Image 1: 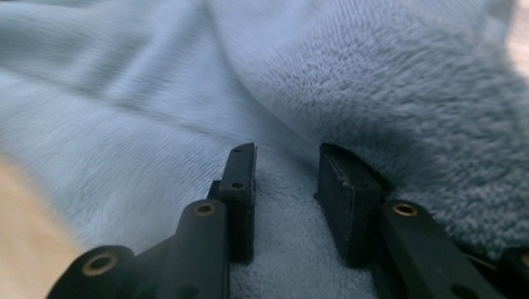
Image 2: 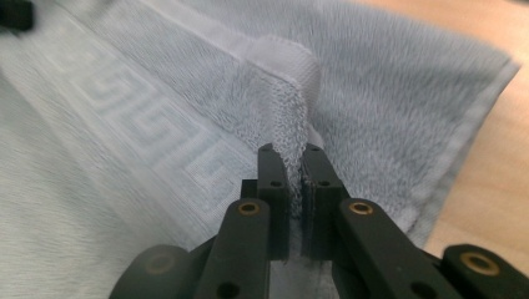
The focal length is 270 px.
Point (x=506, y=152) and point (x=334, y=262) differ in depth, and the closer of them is point (x=334, y=262).
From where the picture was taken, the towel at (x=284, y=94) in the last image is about 104 mm away.
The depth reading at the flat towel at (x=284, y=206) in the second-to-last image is 108 mm.
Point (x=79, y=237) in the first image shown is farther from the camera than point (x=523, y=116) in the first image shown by 58 mm.
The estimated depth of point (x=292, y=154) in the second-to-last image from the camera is 136 mm.
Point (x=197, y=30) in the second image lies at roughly 183 mm from the camera.
